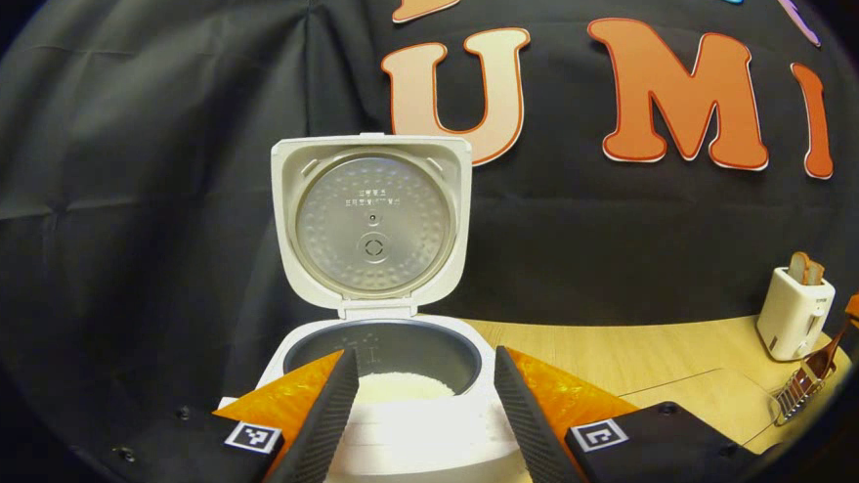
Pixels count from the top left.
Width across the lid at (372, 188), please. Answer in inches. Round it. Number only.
9

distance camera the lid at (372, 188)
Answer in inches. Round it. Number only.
14

